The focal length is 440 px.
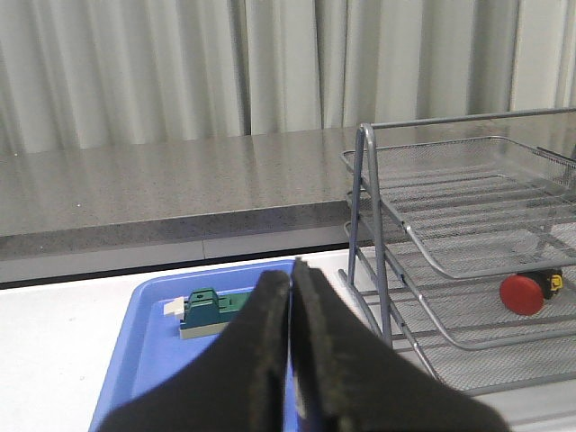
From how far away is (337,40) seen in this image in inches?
48.11

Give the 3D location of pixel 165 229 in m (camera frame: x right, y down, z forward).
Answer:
(-0.204, 0.056, 0.729)

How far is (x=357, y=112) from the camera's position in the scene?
132.6 cm

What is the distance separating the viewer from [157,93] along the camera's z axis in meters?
1.24

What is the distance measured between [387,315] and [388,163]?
0.28 m

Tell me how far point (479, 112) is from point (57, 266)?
1.25m

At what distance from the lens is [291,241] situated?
2.532 ft

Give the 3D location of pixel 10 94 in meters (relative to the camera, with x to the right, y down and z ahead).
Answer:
(-0.733, -0.269, 1.172)

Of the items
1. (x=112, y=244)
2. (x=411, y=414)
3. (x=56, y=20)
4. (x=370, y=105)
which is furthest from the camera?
(x=370, y=105)

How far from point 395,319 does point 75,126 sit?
1.08m

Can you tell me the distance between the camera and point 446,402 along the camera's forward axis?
6.3 centimetres

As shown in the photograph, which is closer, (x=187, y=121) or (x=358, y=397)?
(x=358, y=397)

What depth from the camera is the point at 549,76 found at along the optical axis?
132.5 cm

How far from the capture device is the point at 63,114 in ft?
4.01

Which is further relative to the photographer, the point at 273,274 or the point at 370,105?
the point at 370,105

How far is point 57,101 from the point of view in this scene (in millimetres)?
1210

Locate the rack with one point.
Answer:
[450,261]

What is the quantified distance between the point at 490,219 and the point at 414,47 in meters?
0.85
